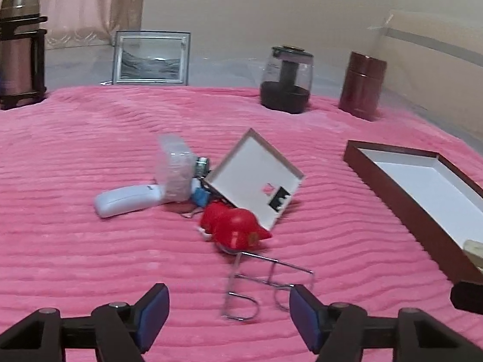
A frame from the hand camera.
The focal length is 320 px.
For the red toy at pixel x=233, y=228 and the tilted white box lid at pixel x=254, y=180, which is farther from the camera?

tilted white box lid

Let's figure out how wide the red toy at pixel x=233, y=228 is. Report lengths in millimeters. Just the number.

44

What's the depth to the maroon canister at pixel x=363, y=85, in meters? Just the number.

0.781

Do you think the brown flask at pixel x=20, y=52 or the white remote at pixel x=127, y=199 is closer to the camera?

white remote

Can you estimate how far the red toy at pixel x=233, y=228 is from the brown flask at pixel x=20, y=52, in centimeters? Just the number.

68.3

